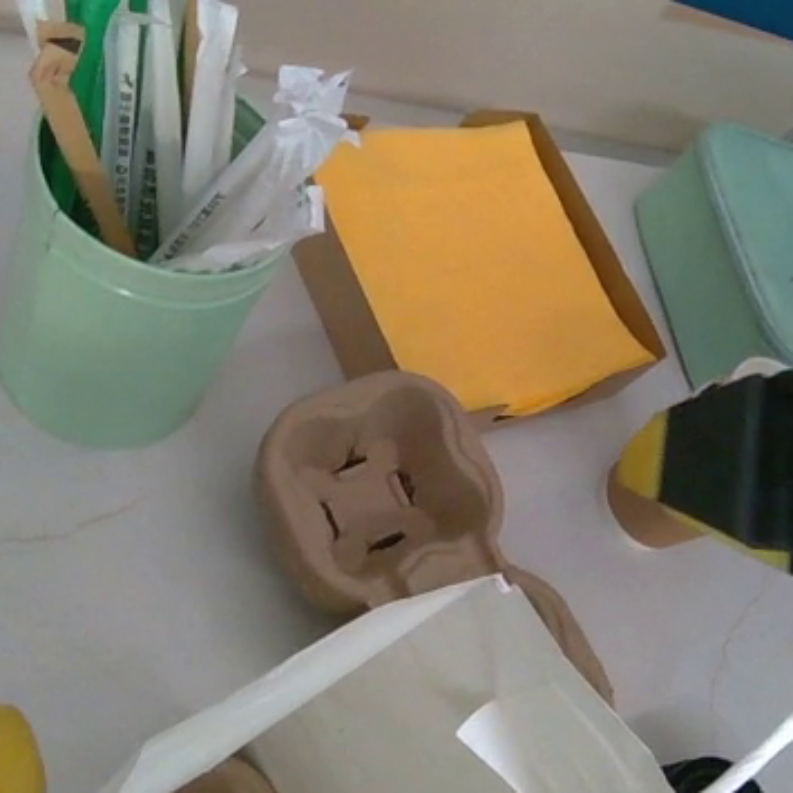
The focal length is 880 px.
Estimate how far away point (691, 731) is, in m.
0.539
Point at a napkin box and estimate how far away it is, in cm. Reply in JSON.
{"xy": [472, 258], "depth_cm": 56.7}
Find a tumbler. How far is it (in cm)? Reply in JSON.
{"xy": [115, 325], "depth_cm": 34.0}
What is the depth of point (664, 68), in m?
0.737
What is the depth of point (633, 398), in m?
0.641
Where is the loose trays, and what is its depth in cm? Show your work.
Pixel: (383, 499)
Edge pixels: (334, 614), (502, 525)
Size in pixels = √((502 − 334)² + (614 − 525)²) = 190 px
Real size ≈ 8.9 cm
Distance from the camera = focal length × real size ÷ size in pixels = 880 × 8.9 ÷ 190 = 41.2 cm
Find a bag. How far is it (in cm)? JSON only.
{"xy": [483, 785], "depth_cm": 24.3}
